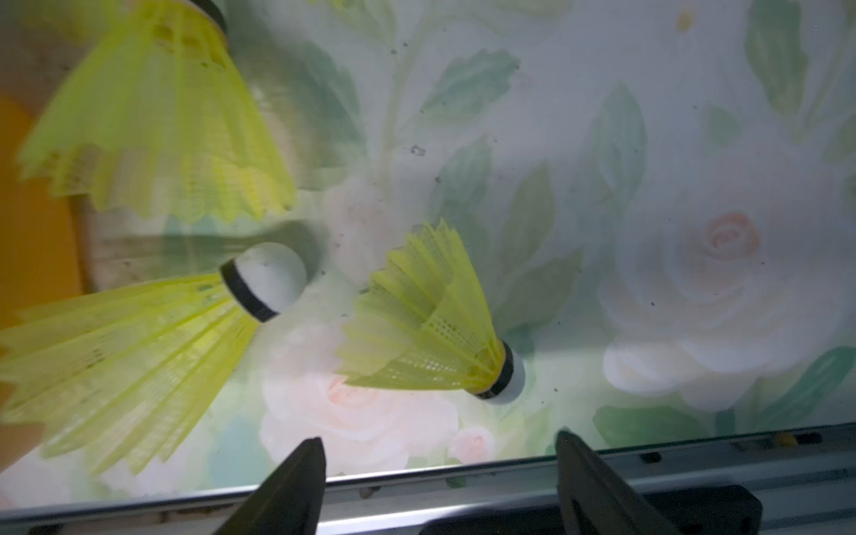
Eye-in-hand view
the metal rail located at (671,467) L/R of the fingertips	right
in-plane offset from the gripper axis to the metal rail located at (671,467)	5.4 inches right, then 3.2 inches down
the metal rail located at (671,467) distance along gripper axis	1.8 inches
